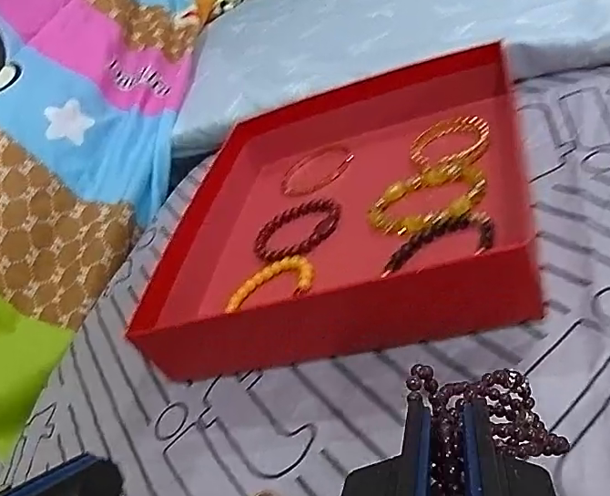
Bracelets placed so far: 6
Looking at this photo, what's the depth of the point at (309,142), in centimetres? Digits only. 48.9
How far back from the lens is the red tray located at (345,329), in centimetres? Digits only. 28.2
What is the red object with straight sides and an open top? A shallow open box
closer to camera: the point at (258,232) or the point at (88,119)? point at (258,232)
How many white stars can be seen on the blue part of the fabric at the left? There is one white star.
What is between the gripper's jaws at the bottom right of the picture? A string of dark reddish-brown beads
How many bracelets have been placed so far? 6 bracelets
